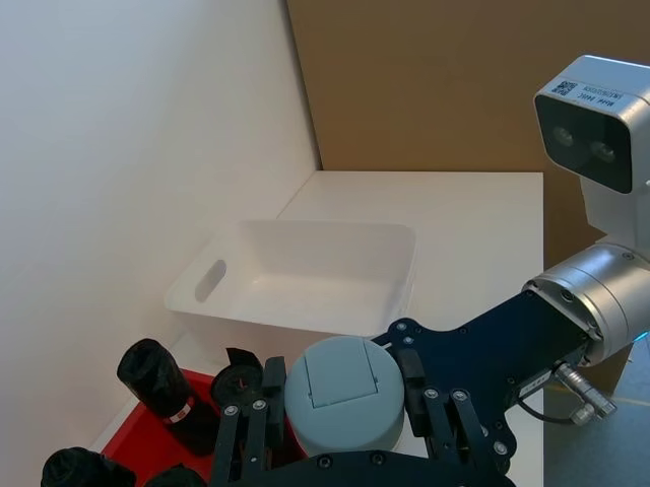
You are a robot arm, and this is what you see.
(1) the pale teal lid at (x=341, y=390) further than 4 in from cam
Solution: yes
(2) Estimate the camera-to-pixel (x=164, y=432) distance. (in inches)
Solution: roughly 18 in
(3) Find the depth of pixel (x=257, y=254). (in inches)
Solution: roughly 26 in
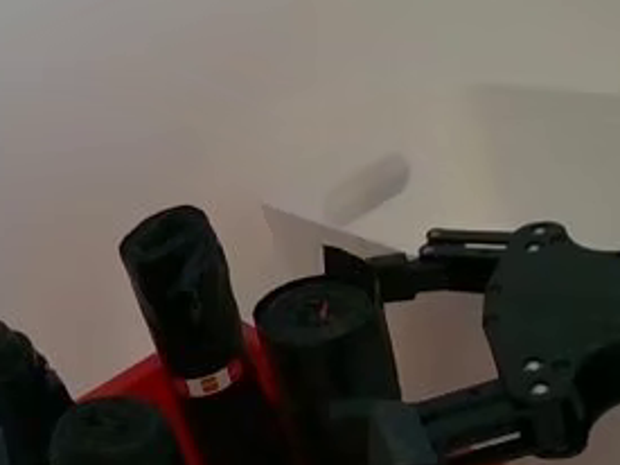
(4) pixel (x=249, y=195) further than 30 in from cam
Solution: no
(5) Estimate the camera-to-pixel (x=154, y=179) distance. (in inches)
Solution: roughly 22 in
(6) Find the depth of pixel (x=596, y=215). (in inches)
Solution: roughly 23 in
